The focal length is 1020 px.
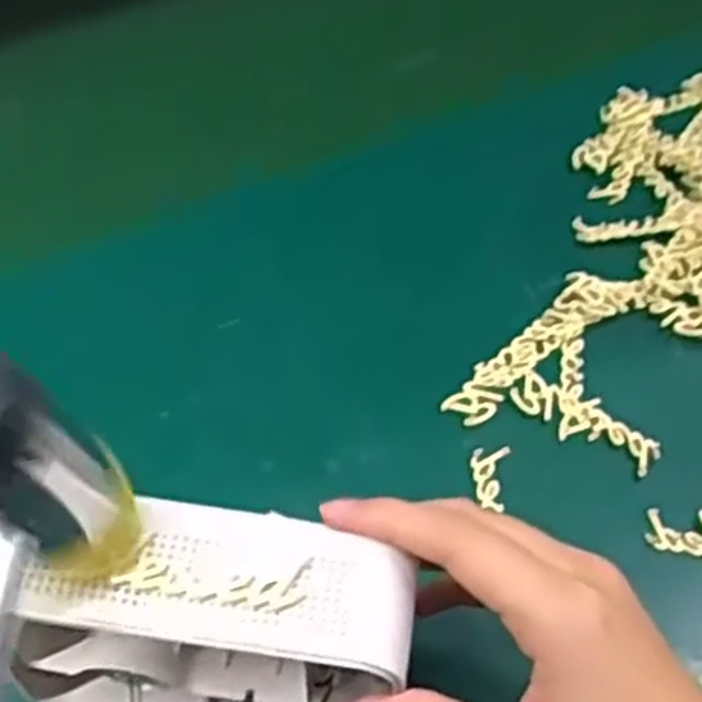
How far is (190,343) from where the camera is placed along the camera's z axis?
45.7 cm

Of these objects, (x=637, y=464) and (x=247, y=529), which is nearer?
(x=247, y=529)

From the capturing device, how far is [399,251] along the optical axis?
0.473m

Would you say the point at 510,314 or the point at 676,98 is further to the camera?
the point at 676,98

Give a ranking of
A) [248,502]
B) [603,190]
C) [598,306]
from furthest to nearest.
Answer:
[603,190] → [598,306] → [248,502]

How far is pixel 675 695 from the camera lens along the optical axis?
274 mm

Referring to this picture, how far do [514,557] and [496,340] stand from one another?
0.184 meters

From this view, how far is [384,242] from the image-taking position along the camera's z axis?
1.561ft

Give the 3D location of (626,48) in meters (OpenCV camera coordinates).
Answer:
(0.146, -0.160, 0.555)

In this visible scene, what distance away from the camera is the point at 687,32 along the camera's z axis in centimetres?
56.6

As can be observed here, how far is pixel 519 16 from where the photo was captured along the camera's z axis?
1.868 ft

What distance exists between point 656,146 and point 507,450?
0.620 feet

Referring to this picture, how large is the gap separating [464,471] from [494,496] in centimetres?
1.6

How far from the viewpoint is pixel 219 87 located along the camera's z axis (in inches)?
21.20

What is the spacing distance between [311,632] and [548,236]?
26.5cm

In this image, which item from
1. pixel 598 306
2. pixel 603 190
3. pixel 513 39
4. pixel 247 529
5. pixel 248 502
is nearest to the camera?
pixel 247 529

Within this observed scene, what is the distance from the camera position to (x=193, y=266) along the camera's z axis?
48.4 centimetres

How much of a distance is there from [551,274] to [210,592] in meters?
0.251

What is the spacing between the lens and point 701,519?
0.390 m

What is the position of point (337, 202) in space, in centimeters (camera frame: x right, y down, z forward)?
(-0.6, -7.0, 49.3)

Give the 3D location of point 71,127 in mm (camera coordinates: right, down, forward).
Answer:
(-141, -112, 530)

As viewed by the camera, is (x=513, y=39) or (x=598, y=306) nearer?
(x=598, y=306)

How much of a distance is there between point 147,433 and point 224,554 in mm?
149
